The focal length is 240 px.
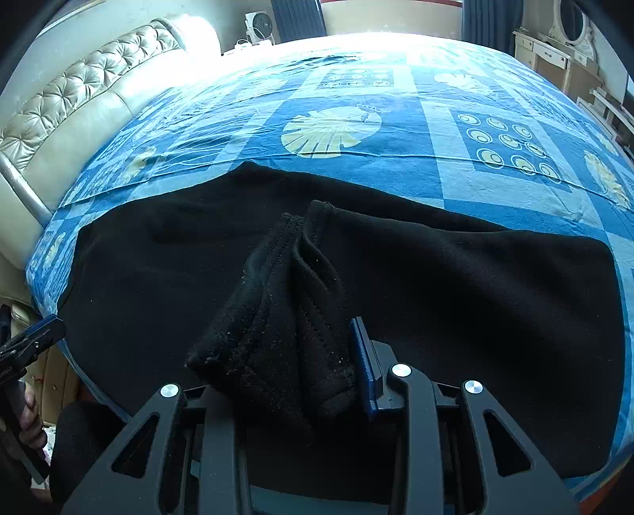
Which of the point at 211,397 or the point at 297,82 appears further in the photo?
the point at 297,82

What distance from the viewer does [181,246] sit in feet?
0.610

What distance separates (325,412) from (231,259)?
5.00 inches

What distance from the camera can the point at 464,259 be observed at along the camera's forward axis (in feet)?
0.372

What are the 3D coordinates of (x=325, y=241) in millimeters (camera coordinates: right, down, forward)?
(3, -13, 134)

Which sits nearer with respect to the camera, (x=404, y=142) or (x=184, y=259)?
(x=184, y=259)

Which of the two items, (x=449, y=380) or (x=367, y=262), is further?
(x=367, y=262)

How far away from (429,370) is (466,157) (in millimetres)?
221

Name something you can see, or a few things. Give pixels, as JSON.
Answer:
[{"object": "pants", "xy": [285, 317]}, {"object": "tufted cream headboard", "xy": [78, 90]}]

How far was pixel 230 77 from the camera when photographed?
0.630 m

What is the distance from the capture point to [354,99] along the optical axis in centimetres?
31.0

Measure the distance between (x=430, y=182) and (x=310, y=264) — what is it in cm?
14.5

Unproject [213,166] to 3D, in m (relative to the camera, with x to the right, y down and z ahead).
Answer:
(-0.137, -0.125, 0.269)

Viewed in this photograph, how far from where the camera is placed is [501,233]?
0.117 metres

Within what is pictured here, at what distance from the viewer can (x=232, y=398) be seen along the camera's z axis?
0.062 meters

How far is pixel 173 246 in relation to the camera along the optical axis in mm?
187

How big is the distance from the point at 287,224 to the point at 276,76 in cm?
57.4

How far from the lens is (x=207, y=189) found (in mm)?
215
